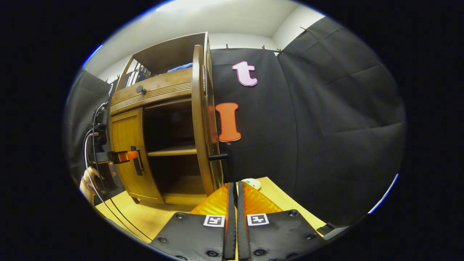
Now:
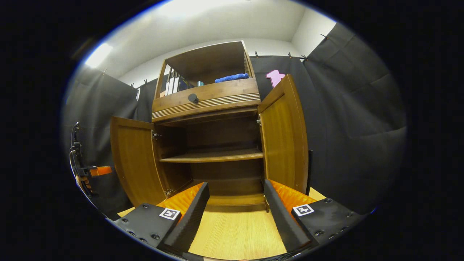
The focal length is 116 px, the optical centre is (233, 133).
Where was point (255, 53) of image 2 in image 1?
[226, 46]
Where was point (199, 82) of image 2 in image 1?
[160, 75]
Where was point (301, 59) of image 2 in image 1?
[276, 52]
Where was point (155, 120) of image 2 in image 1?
[111, 113]
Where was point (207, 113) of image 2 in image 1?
[151, 104]
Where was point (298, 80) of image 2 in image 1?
[269, 72]
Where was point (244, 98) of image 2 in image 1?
[187, 86]
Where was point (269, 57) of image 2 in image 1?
[239, 49]
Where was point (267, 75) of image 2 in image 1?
[234, 67]
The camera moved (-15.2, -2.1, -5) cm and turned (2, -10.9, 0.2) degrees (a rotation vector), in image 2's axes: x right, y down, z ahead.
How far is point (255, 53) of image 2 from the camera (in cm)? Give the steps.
In image 1: (226, 46)
Lens distortion: too large to triangulate
Depth ≈ 101.9 cm
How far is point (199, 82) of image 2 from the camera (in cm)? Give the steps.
In image 1: (160, 75)
Lens distortion: too large to triangulate
Depth ≈ 81.2 cm
